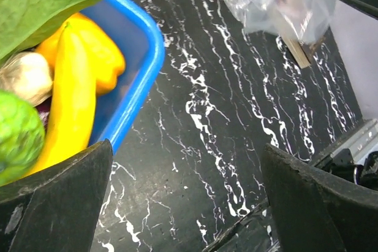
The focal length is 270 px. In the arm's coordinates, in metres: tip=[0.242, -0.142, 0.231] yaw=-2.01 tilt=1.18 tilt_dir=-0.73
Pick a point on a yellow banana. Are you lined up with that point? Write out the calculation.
Yellow banana: pixel (71, 111)
Spot straight below the gripper: (88, 159)
Offset right in the picture ≈ -0.044 m
Offset up in the picture ≈ 0.035 m
Picture right, in the arm's axes = (cos(yaw), sin(yaw)) = (cos(-2.01), sin(-2.01)) = (-0.425, -0.905)
Picture up, in the arm's axes = (-sin(yaw), cos(yaw)) = (0.905, -0.425)
Move = offset right × picture right + offset up × picture up = -0.044 × (-0.425, -0.905) + 0.035 × (0.905, -0.425) = (0.050, 0.025) m
Target = tip + move = (0.242, -0.142) + (0.050, 0.025) = (0.292, -0.117) m
Distance to move = √(0.050² + 0.025²) = 0.056 m
Lined up (within 0.02 m)? 0.056 ≥ 0.02, so no
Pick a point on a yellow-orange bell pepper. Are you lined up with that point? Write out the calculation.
Yellow-orange bell pepper: pixel (101, 55)
Spot straight below the gripper: (88, 159)
Offset right in the picture ≈ -0.018 m (measured parallel to the ground, though from here the point appears right of the landing spot)
Offset up in the picture ≈ 0.098 m
Picture right, in the arm's axes = (cos(yaw), sin(yaw)) = (cos(-2.01), sin(-2.01)) = (-0.425, -0.905)
Picture up, in the arm's axes = (-sin(yaw), cos(yaw)) = (0.905, -0.425)
Move = offset right × picture right + offset up × picture up = -0.018 × (-0.425, -0.905) + 0.098 × (0.905, -0.425) = (0.096, -0.025) m
Target = tip + move = (0.242, -0.142) + (0.096, -0.025) = (0.338, -0.167) m
Distance to move = √(0.096² + (-0.025)²) = 0.099 m
Lined up (within 0.02 m)? 0.099 ≥ 0.02, so no
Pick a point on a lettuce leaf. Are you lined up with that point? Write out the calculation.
Lettuce leaf: pixel (1, 19)
Spot straight below the gripper: (88, 159)
Offset right in the picture ≈ -0.098 m
Offset up in the picture ≈ 0.086 m
Picture right, in the arm's axes = (cos(yaw), sin(yaw)) = (cos(-2.01), sin(-2.01)) = (-0.425, -0.905)
Picture up, in the arm's axes = (-sin(yaw), cos(yaw)) = (0.905, -0.425)
Move = offset right × picture right + offset up × picture up = -0.098 × (-0.425, -0.905) + 0.086 × (0.905, -0.425) = (0.119, 0.052) m
Target = tip + move = (0.242, -0.142) + (0.119, 0.052) = (0.361, -0.090) m
Distance to move = √(0.119² + 0.052²) = 0.130 m
Lined up (within 0.02 m)? 0.130 ≥ 0.02, so no
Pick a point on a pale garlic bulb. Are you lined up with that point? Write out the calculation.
Pale garlic bulb: pixel (26, 76)
Spot straight below the gripper: (88, 159)
Offset right in the picture ≈ -0.079 m
Offset up in the picture ≈ 0.058 m
Picture right, in the arm's axes = (cos(yaw), sin(yaw)) = (cos(-2.01), sin(-2.01)) = (-0.425, -0.905)
Picture up, in the arm's axes = (-sin(yaw), cos(yaw)) = (0.905, -0.425)
Move = offset right × picture right + offset up × picture up = -0.079 × (-0.425, -0.905) + 0.058 × (0.905, -0.425) = (0.086, 0.047) m
Target = tip + move = (0.242, -0.142) + (0.086, 0.047) = (0.328, -0.095) m
Distance to move = √(0.086² + 0.047²) = 0.098 m
Lined up (within 0.02 m)? 0.098 ≥ 0.02, so no
